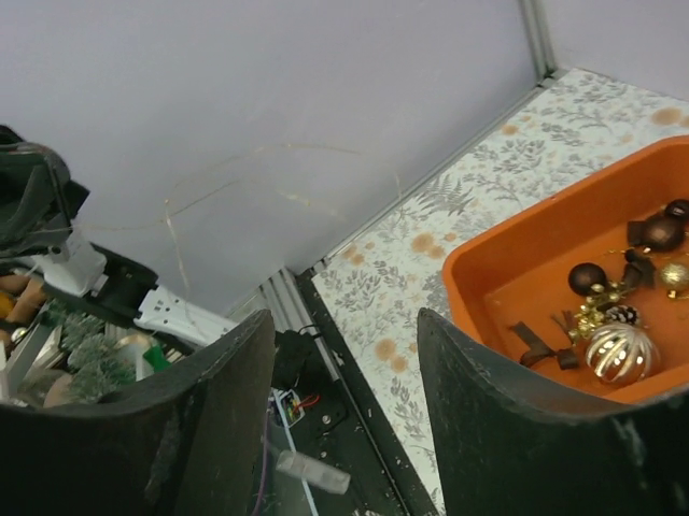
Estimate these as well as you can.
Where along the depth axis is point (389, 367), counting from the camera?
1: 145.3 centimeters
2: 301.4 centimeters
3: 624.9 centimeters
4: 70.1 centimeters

4: 70.1 centimeters

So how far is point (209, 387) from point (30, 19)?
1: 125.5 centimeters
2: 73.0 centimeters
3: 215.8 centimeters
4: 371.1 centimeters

2: 73.0 centimeters

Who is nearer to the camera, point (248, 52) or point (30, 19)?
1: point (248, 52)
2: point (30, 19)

2: point (30, 19)

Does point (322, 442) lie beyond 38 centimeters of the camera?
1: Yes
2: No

1: Yes

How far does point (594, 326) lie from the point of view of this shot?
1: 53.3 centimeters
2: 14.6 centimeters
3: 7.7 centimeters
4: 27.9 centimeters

1: 53.3 centimeters

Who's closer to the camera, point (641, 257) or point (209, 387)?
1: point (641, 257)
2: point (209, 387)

2: point (209, 387)

